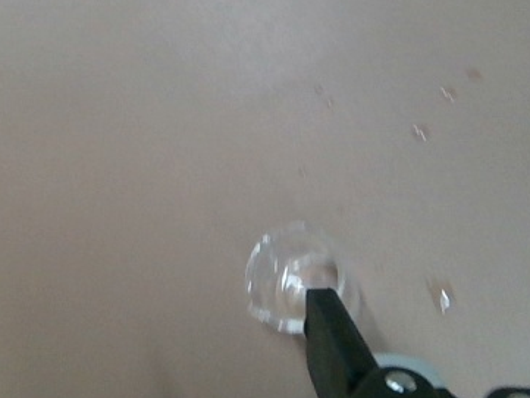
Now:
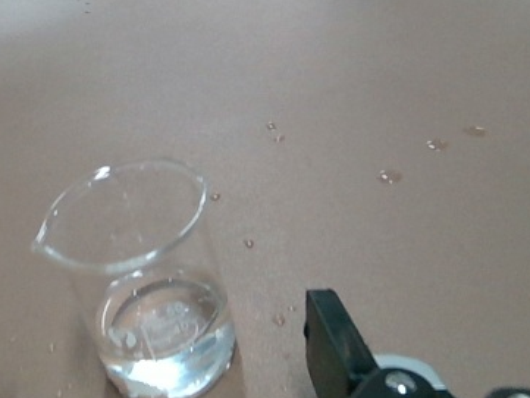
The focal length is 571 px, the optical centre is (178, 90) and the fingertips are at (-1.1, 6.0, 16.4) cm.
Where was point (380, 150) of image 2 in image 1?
[409, 103]
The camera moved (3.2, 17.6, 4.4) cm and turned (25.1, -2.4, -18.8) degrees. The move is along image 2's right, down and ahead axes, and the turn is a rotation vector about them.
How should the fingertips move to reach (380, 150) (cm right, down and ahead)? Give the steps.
Match in image 1: (409, 103)
Lens distortion: small
Without the rotation = (409, 103) rotated by (-25.1, 2.4, 18.8) degrees = (410, 469)
Shift in y = 469 - 150 = 319 px
Pixels from centre = 469 - 90 = 379 px
Depth = (focal length * move down - pixels from centre * move ahead) / shift = (571 * 17.6 - 379 * 4.4) / 319 = (10049.6 - 1667.6) / 319 = 8382 / 319 = 26.3 cm
Right of the camera = (x - centre x) * depth / focal length = (380 - 178) * 26.3 / 571 = 9.3 cm
Down from the camera = (y - centre y) * depth / focal length = (150 - 90) * 26.3 / 571 = 2.8 cm
Offset = (right, down, depth) - fingertips = (9.3, 2.8, 26.3) - (-1.1, 6.0, 16.4) = (10.4, -3.2, 9.9) cm
Would closing now pinch that exact spot? no
